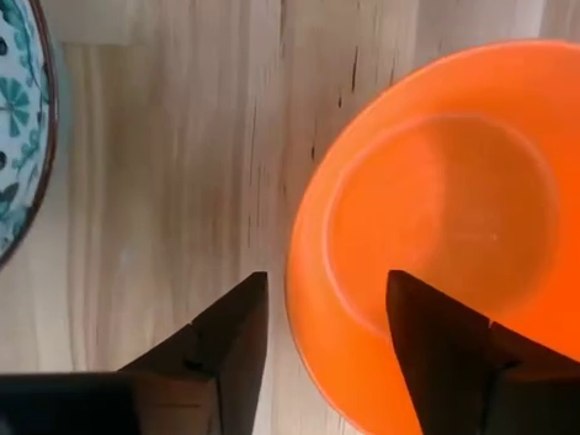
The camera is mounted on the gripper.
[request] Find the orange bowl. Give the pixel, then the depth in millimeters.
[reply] <472, 231>, 140 millimeters
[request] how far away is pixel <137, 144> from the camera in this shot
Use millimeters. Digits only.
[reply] 133
